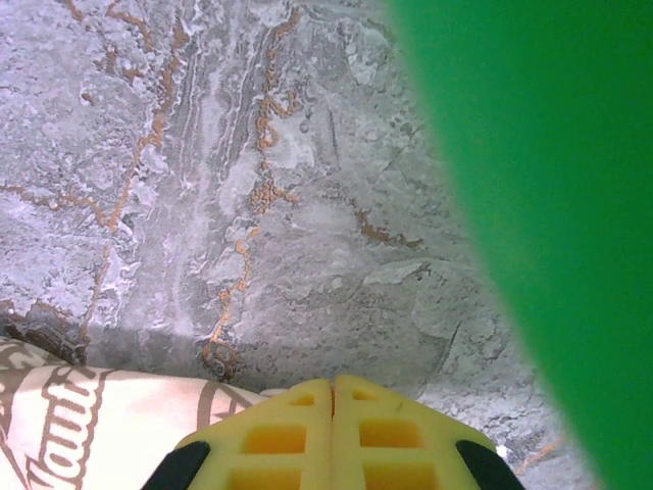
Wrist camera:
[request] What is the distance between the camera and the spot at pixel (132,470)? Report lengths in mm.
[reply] 101 millimeters.
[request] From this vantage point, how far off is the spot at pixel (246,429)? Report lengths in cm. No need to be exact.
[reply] Depth: 7 centimeters.
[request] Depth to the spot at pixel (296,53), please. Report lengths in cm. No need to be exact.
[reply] Its depth is about 9 centimeters.
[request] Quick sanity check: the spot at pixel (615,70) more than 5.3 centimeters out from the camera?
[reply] Yes
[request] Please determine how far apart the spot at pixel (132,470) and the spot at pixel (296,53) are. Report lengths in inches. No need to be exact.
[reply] The distance is about 4 inches.
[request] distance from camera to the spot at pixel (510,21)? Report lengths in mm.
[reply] 88 millimeters.
